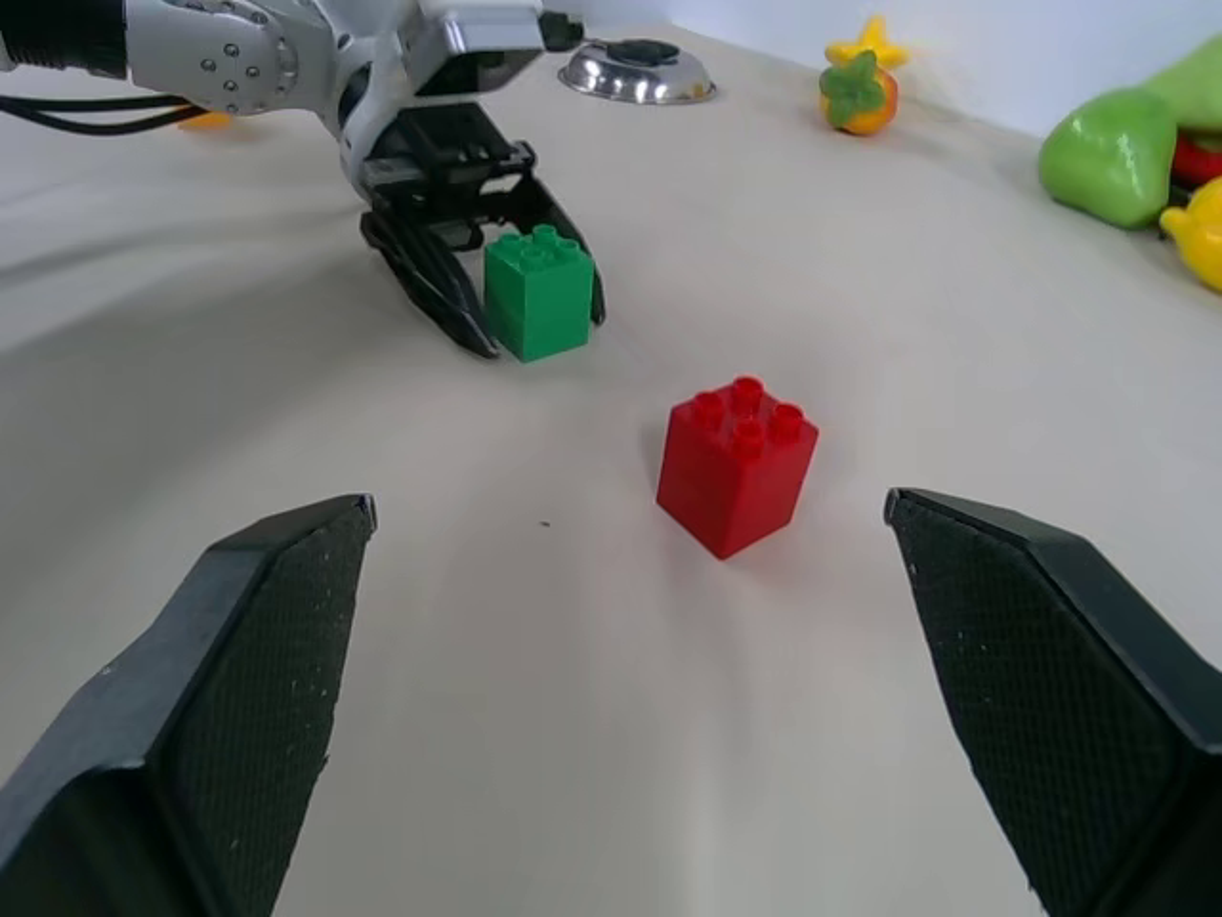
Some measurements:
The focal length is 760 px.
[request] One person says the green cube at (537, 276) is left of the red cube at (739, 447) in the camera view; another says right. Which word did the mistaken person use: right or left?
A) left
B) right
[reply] B)
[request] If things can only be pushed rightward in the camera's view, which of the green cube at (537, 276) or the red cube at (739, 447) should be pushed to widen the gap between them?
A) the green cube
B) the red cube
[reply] B)
